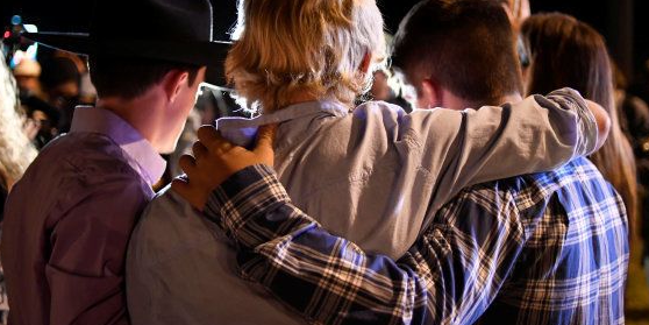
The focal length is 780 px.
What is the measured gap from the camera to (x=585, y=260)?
1.62 meters

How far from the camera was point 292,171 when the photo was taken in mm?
1463

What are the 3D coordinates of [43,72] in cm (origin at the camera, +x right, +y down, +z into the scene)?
(-210, -67, 583)

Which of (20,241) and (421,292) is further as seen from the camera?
(20,241)

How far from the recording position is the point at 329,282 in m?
1.33

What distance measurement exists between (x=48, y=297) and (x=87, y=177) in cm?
30

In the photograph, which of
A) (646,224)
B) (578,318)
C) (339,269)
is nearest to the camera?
(339,269)

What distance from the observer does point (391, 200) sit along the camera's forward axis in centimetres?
140

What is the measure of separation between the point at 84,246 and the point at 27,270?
0.81 feet

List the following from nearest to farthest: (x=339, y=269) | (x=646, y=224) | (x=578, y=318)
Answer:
(x=339, y=269) < (x=578, y=318) < (x=646, y=224)

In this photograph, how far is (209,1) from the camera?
2107 mm

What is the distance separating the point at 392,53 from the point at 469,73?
259 mm

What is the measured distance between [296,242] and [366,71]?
426mm

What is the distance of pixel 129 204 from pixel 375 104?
596 mm

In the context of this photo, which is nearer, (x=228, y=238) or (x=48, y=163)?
(x=228, y=238)

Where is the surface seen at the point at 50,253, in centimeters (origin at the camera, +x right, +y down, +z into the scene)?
(-63, 21, 180)

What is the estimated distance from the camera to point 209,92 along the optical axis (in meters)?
7.18

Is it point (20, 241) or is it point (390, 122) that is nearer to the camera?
point (390, 122)

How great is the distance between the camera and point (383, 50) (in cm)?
161

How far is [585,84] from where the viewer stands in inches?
106

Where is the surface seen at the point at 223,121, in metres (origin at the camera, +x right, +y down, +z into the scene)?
(-0.19, -0.08, 1.50)

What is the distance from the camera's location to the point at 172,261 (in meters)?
1.44

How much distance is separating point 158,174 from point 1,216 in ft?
3.44
